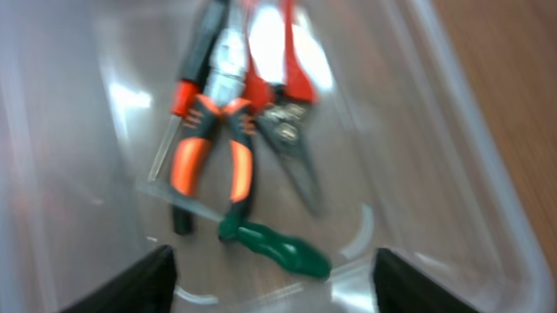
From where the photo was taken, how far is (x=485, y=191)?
0.212 m

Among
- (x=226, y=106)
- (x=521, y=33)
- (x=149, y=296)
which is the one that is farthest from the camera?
(x=521, y=33)

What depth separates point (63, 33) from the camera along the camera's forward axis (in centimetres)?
20.6

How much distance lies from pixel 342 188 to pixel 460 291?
107 mm

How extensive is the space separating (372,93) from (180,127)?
0.469 feet

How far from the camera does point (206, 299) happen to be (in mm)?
184

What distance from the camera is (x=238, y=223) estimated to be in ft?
0.596

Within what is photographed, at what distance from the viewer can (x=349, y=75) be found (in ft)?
0.712

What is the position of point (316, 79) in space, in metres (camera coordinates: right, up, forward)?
(0.028, 0.057, 0.214)

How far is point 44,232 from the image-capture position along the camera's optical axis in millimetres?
184

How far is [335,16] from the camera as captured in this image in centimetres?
22.4

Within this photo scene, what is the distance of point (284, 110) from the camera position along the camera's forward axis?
7.49 inches

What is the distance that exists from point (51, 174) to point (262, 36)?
0.173 m

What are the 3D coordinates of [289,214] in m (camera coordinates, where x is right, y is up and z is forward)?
(0.008, -0.039, 0.196)

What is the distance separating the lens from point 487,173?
214mm

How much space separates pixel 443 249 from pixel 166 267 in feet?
0.628

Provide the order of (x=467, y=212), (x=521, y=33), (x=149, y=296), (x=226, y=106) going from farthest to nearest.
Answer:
(x=521, y=33)
(x=467, y=212)
(x=226, y=106)
(x=149, y=296)

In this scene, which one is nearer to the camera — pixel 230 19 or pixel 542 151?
pixel 230 19

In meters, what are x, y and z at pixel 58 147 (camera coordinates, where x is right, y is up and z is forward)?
(-0.150, 0.006, 0.193)

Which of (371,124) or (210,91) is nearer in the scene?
(210,91)

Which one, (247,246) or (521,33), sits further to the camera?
(521,33)

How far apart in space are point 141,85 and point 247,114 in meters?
0.084

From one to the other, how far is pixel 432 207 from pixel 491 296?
72 millimetres
